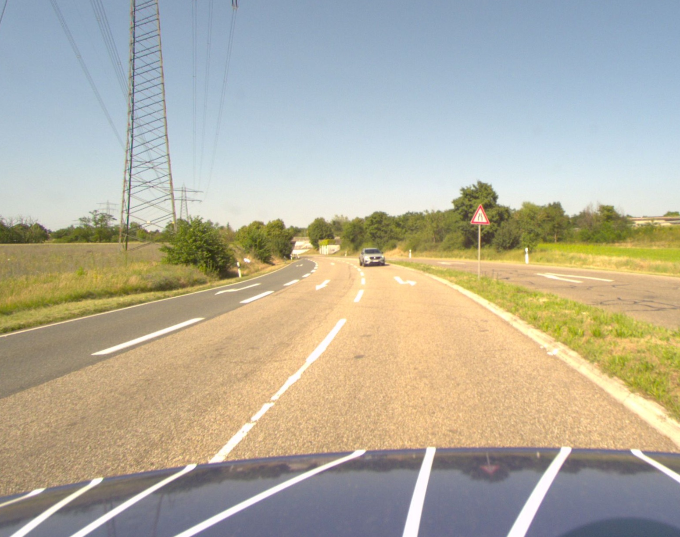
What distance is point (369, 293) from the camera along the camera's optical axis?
14565mm

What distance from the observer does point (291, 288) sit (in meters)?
18.5

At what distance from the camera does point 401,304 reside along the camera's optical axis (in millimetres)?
11352

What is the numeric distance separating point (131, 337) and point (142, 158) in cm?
5631

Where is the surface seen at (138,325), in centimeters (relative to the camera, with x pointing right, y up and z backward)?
(-453, -132, -1092)

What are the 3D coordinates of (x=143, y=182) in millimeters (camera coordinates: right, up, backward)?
(-26469, 12434, -64112)

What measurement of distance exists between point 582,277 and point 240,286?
54.4ft

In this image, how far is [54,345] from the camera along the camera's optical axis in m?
9.21

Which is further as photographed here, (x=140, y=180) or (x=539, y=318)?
(x=140, y=180)

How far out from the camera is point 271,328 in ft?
29.8

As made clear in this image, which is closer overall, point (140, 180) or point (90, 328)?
point (90, 328)

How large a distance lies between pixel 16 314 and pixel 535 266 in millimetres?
23960

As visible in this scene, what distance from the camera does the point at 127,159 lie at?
2317 inches

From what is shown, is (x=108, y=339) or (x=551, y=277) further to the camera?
(x=551, y=277)

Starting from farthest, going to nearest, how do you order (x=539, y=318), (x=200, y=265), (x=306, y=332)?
(x=200, y=265) → (x=306, y=332) → (x=539, y=318)

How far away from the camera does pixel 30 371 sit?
7305 millimetres

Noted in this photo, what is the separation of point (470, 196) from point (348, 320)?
38.8 m

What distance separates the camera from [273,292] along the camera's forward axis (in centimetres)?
1735

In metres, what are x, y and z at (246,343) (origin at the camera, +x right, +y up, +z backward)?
(-1.56, -1.34, -7.92)

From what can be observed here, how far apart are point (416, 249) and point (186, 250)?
138 feet

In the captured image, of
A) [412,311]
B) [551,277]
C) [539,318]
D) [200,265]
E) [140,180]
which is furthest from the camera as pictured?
[140,180]

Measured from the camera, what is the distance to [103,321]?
12.2m

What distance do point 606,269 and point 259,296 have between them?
17485 millimetres
